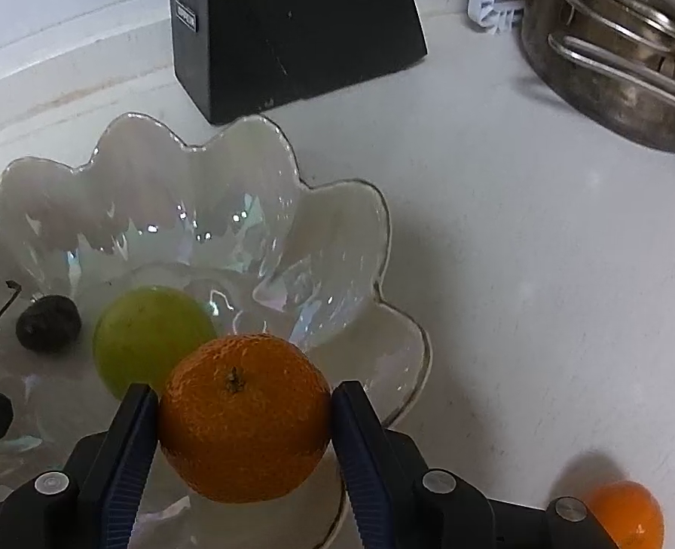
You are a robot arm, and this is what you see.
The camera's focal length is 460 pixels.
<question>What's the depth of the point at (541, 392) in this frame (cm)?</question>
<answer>roughly 19.0 centimeters</answer>
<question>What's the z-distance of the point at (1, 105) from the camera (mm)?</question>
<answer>roughly 283 millimeters</answer>
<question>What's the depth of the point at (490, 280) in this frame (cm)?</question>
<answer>roughly 22.3 centimeters</answer>
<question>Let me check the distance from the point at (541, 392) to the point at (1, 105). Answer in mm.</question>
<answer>roughly 413 millimeters</answer>
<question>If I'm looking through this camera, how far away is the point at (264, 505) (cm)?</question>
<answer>roughly 12.4 centimeters</answer>
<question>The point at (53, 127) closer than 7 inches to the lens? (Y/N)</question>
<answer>N</answer>
